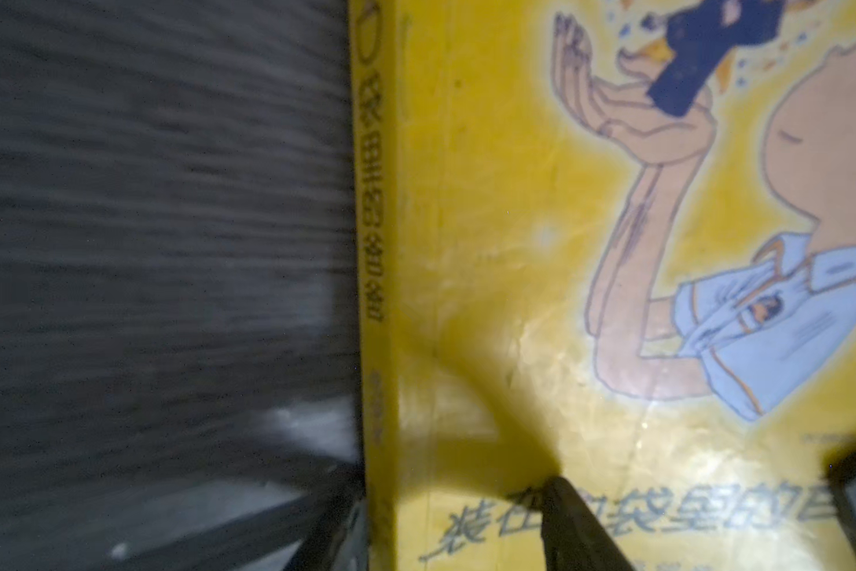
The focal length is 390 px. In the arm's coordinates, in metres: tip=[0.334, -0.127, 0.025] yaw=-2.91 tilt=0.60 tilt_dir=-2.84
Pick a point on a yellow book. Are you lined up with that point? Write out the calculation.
Yellow book: pixel (514, 251)
Where the gripper would land if lowered vertically: (449, 505)
Gap right in the picture ≈ 0.011 m
Gap up in the picture ≈ 0.060 m
Picture right, in the arm's axes = (cos(yaw), sin(yaw)) = (cos(-2.91), sin(-2.91)) = (-0.973, -0.230)
Picture up, in the arm's axes = (-sin(yaw), cos(yaw)) = (0.230, -0.973)
Move = gap right × picture right + gap up × picture up = 0.011 × (-0.973, -0.230) + 0.060 × (0.230, -0.973) = (0.003, -0.061) m
New position = tip + move = (0.334, -0.127) + (0.003, -0.061) = (0.337, -0.188) m
Distance to move = √(0.003² + (-0.061)²) = 0.061 m
Lined up (within 0.02 m)? 0.061 ≥ 0.02, so no
